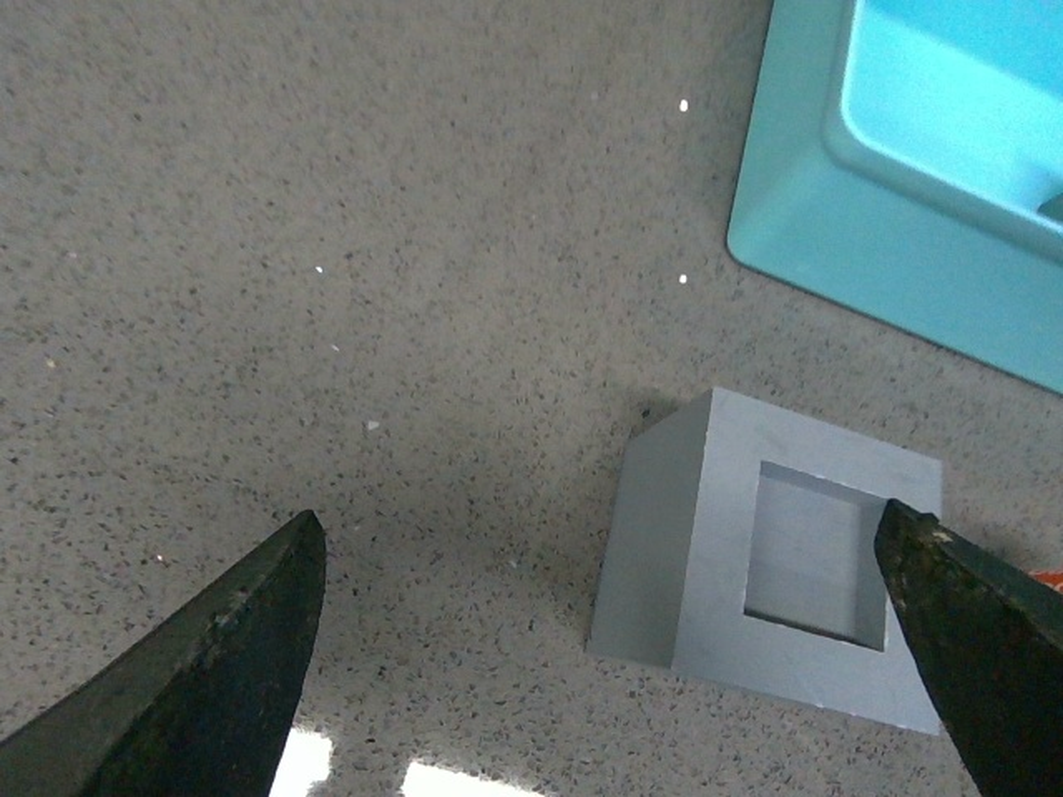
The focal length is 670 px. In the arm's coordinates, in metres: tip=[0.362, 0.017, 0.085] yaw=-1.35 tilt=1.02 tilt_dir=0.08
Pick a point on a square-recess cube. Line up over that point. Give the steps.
Square-recess cube: pixel (743, 580)
Going straight down, the gripper lands at: (445, 659)
Gap right in the picture ≈ 0.075 m
Gap up in the picture ≈ 0.016 m
Picture right, in the arm's axes = (cos(yaw), sin(yaw)) = (cos(-1.35), sin(-1.35)) = (0.219, -0.976)
Picture up, in the arm's axes = (-sin(yaw), cos(yaw)) = (0.976, 0.219)
Move = gap right × picture right + gap up × picture up = 0.075 × (0.219, -0.976) + 0.016 × (0.976, 0.219) = (0.032, -0.070) m
Goal = tip + move = (0.362, 0.017) + (0.032, -0.070) = (0.394, -0.053) m
Distance to move = √(0.032² + (-0.070)²) = 0.077 m
Already lined up (within 0.02 m)? 0.077 ≥ 0.02, so no
